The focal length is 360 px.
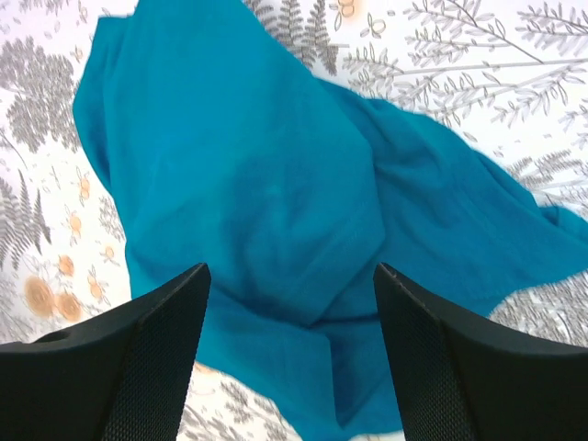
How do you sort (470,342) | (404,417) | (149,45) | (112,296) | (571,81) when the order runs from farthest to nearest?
(112,296)
(149,45)
(571,81)
(404,417)
(470,342)

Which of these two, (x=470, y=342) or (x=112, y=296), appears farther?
(x=112, y=296)

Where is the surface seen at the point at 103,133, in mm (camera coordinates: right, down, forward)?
(-127, -60, 238)

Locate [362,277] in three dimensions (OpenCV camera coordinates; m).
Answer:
(0.035, 0.027, 0.187)

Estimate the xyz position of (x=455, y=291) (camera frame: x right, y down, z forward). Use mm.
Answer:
(81, 34, 181)

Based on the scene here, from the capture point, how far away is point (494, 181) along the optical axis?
0.171 metres

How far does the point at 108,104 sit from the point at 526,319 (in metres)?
0.263

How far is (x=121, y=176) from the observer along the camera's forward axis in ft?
0.752

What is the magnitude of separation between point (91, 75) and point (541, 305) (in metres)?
0.296

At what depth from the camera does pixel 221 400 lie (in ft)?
0.905

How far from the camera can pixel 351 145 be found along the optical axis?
17.1 centimetres

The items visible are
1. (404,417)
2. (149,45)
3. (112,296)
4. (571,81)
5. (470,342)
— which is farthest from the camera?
(112,296)

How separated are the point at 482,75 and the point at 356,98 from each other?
62 millimetres

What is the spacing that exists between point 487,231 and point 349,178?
7.2 centimetres

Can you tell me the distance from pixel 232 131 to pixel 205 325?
0.314 feet

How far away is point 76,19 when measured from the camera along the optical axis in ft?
0.865

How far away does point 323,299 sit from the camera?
0.180 metres

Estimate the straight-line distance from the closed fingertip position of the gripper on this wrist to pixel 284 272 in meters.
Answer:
0.028

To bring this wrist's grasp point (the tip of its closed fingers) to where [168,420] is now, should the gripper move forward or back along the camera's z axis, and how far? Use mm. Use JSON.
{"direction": "back", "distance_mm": 45}

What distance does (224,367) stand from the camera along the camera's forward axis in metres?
0.190

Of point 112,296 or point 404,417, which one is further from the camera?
point 112,296

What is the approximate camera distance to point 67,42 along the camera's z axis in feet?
0.889

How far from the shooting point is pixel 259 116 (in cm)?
16.5

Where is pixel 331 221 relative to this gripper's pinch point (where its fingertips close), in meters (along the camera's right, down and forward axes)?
(0.019, -0.020, 0.022)

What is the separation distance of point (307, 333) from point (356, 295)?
3.5 centimetres

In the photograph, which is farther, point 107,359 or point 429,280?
point 429,280

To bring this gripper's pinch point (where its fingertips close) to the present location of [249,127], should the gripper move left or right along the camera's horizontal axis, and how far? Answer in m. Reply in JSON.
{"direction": "left", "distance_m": 0.019}
